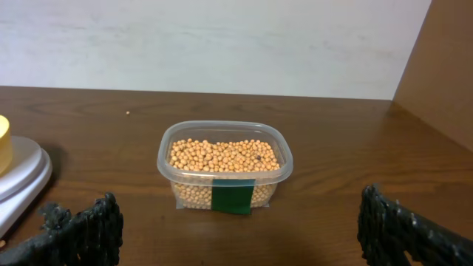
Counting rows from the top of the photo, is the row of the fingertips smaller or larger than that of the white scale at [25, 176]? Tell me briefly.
The row number is larger for the fingertips.
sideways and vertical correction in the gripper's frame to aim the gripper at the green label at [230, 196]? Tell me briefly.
Shift 4 mm left and 107 mm down.
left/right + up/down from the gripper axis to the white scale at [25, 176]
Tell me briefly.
Move the gripper 241 mm left and 90 mm down.
